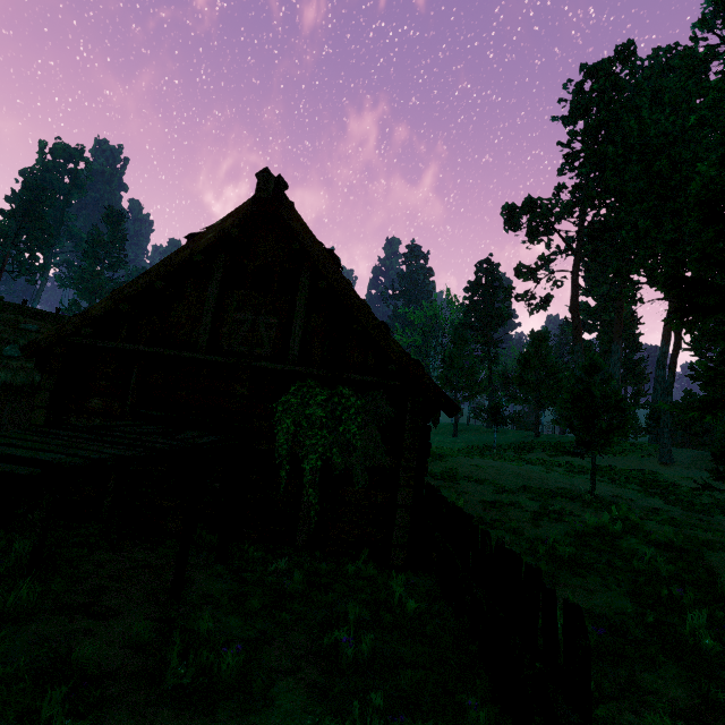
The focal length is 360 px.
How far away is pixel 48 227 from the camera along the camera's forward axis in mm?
60250

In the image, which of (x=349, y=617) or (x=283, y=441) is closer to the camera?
(x=349, y=617)

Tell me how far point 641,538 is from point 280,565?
8387 mm

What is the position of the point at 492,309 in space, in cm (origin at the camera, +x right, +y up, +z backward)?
(1681, 683, -4697)

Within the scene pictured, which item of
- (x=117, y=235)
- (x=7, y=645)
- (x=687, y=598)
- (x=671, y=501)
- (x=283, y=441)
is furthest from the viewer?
(x=117, y=235)

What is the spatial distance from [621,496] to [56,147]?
10009cm

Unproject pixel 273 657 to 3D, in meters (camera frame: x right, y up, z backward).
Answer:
(-0.93, -3.08, -3.78)

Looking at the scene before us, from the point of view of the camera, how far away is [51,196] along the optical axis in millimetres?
62031

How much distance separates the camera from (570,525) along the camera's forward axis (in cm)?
952

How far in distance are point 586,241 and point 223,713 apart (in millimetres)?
44472

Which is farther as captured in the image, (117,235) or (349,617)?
(117,235)

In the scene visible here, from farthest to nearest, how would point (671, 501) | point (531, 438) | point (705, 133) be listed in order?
1. point (531, 438)
2. point (705, 133)
3. point (671, 501)

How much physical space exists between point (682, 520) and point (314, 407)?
13.3 meters

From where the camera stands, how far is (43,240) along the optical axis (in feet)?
199

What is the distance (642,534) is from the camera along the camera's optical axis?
8.90 metres

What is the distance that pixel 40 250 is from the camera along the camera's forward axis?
6184 centimetres

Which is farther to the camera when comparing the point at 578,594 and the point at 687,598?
the point at 578,594

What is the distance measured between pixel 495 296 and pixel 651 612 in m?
50.7

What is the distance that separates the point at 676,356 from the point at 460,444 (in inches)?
784

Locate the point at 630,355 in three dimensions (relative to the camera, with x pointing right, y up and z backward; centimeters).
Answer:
(4712, 129, -6375)

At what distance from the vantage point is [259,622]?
4457 millimetres

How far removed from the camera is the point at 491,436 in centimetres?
4378

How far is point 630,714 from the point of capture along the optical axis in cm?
337
